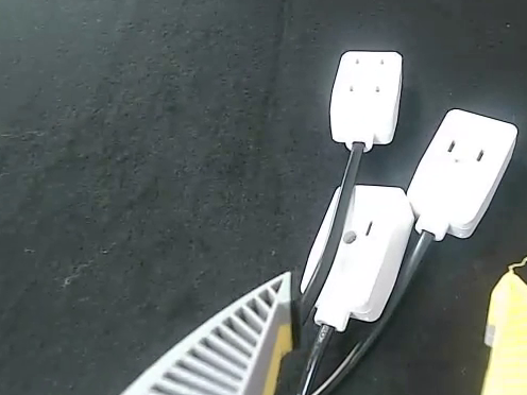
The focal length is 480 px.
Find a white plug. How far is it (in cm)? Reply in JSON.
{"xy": [461, 169], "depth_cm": 18.7}
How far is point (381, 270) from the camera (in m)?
0.169
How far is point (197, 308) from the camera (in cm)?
19.2
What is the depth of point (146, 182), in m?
0.228
